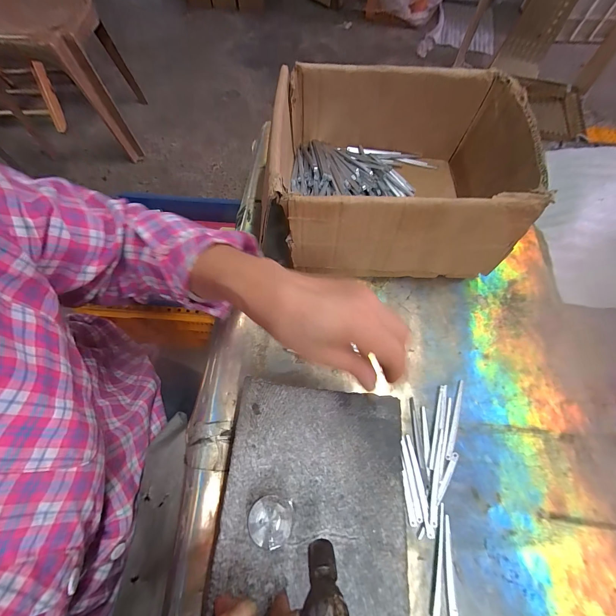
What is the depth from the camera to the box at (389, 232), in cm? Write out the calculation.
Opposite edges: (265, 169), (547, 169)
Real span parallel to the image plane ≈ 37.3 cm
Span in pixels = 547 − 265 = 282 px
Focal length ≈ 280 px
Distance = focal length × real span / span in pixels = 280 × 37.3 / 282 = 37.0 cm
